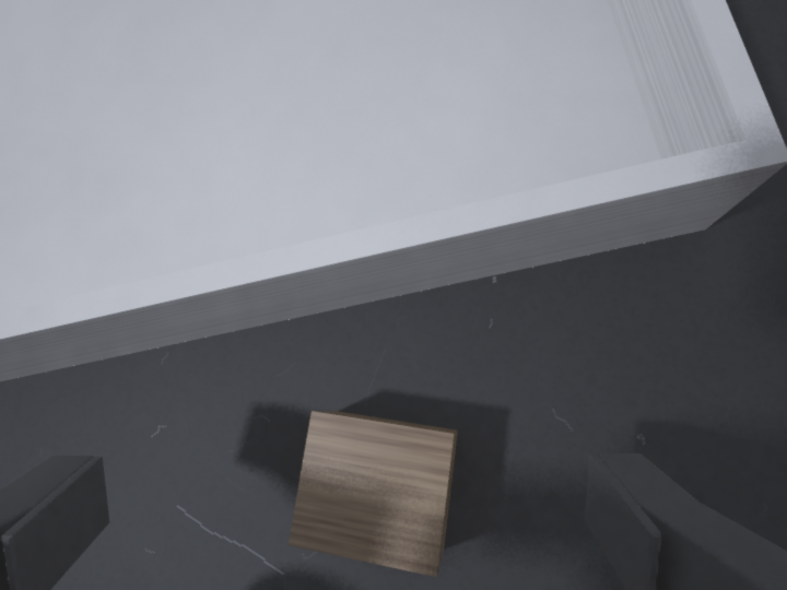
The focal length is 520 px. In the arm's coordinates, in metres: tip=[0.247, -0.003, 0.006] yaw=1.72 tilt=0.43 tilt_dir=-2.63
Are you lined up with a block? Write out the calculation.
Block: at (375, 491)
Where the gripper would land: (356, 482)
Gap right in the picture: about 0.004 m
Gap up in the picture: about -0.002 m
Picture right, in the arm's axes = (cos(yaw), sin(yaw)) = (cos(1.72), sin(1.72)) = (-0.149, 0.989)
Picture up, in the arm's axes = (-sin(yaw), cos(yaw)) = (-0.989, -0.149)
Move = gap right * picture right + gap up * picture up = 0.004 * (-0.149, 0.989) + (-0.002) * (-0.989, -0.149) = (0.001, 0.004) m
Goal = tip + move = (0.247, -0.003) + (0.001, 0.004) = (0.248, 0.001) m
Length of the move = sqrt(0.001^2 + 0.004^2) = 0.004 m
Lined up (within 0.02 m)? 0.004 < 0.02, so yes
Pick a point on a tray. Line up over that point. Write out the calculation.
Tray: at (343, 148)
Where the gripper would land: (356, 482)
Gap right in the picture: about -0.010 m
Gap up in the picture: about 0.099 m
Picture right, in the arm's axes = (cos(yaw), sin(yaw)) = (cos(1.72), sin(1.72)) = (-0.149, 0.989)
Picture up, in the arm's axes = (-sin(yaw), cos(yaw)) = (-0.989, -0.149)
Move = gap right * picture right + gap up * picture up = -0.010 * (-0.149, 0.989) + 0.099 * (-0.989, -0.149) = (-0.096, -0.025) m
Goal = tip + move = (0.247, -0.003) + (-0.096, -0.025) = (0.151, -0.028) m
Length of the move = sqrt((-0.096)^2 + (-0.025)^2) = 0.099 m
Lined up before moving (within 0.02 m)? 0.099 >= 0.02, so no
